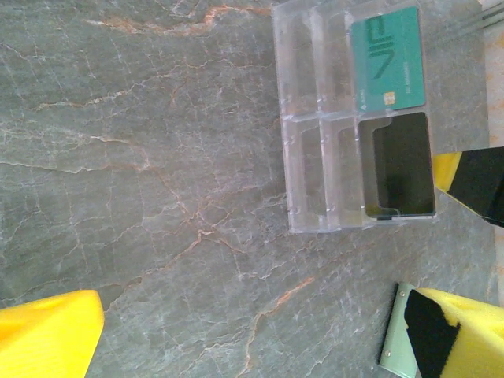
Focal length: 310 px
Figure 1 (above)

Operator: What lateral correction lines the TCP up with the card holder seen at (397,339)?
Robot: Right by 0.179 m
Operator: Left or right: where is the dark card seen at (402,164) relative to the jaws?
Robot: Right
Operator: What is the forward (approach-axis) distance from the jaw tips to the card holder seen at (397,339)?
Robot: 0.193 m
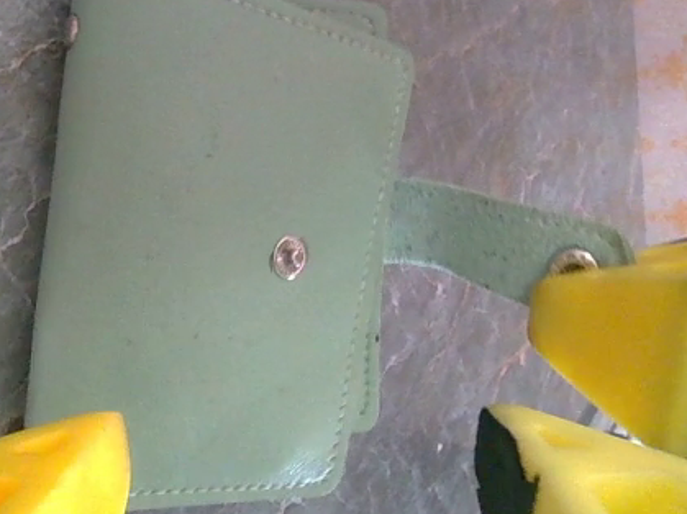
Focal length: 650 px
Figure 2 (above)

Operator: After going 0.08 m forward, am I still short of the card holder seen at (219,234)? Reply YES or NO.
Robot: NO
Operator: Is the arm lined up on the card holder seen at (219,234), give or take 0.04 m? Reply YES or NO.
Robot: YES
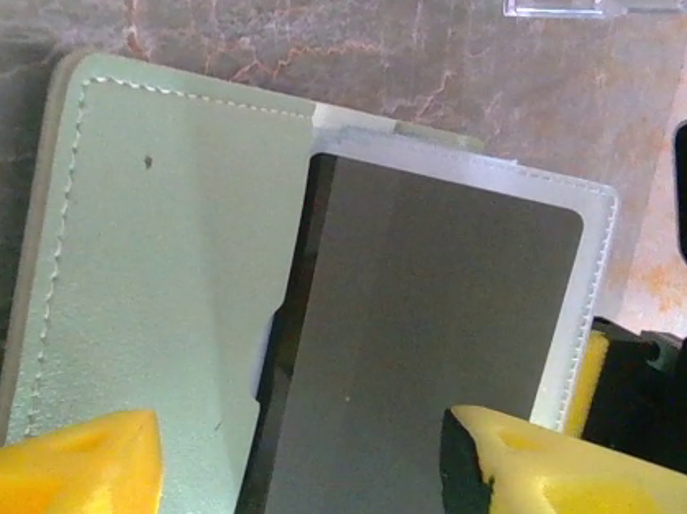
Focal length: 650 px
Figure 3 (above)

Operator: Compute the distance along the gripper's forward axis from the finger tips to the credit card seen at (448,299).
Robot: 0.035 m
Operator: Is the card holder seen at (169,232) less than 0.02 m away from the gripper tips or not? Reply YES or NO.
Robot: NO
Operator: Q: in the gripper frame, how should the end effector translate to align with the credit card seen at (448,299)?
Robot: Right by 0.028 m / up by 0.001 m
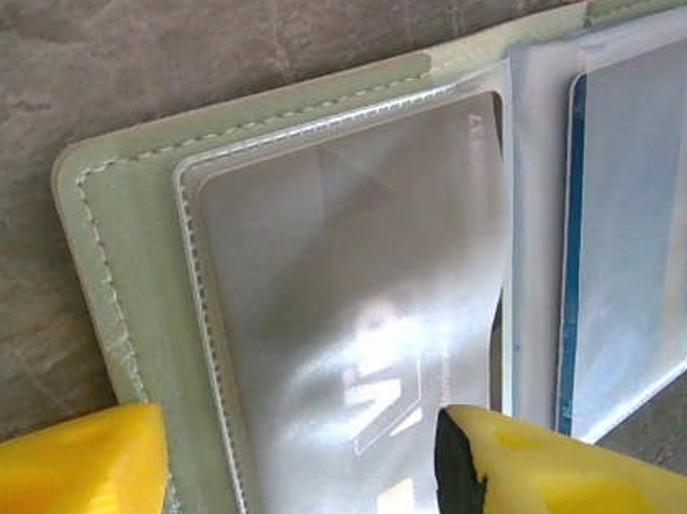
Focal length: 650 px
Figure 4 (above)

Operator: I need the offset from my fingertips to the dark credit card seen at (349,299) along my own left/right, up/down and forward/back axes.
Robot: Right by 0.008 m / up by 0.015 m / forward by 0.015 m
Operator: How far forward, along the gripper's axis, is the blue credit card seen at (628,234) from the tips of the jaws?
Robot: 0.051 m
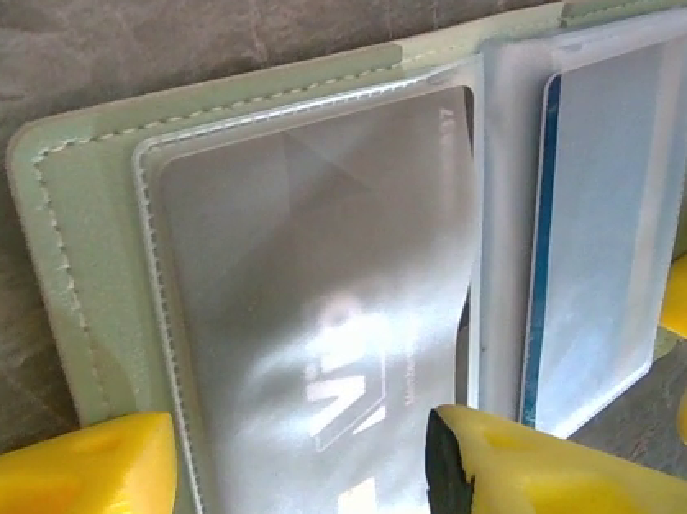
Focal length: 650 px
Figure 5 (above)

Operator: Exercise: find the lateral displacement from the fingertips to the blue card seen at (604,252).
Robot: Right by 0.067 m
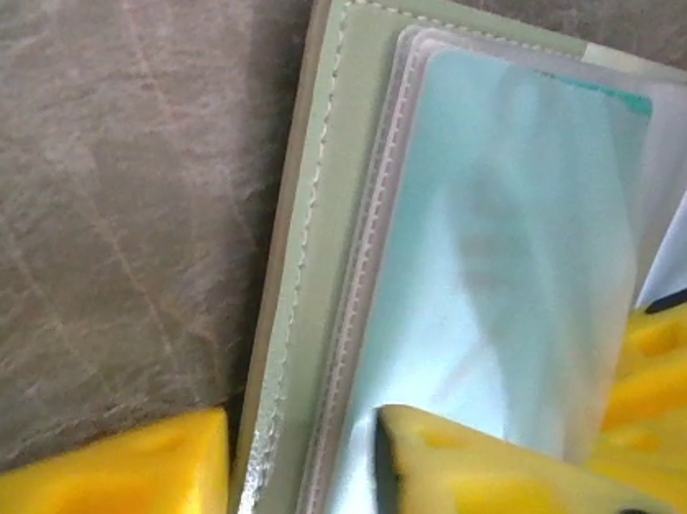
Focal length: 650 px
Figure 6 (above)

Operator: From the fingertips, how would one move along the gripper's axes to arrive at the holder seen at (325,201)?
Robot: Right by 0.003 m / up by 0.035 m / forward by 0.008 m
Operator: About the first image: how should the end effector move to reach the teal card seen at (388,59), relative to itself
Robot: Right by 0.127 m / up by 0.056 m / forward by 0.247 m
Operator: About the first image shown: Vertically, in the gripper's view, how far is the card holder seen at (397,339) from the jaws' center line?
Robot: Down by 0.256 m
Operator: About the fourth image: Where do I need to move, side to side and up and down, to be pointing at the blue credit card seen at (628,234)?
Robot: Right by 0.069 m / up by 0.007 m
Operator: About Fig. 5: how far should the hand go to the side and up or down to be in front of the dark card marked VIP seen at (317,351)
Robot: Right by 0.003 m / up by 0.006 m
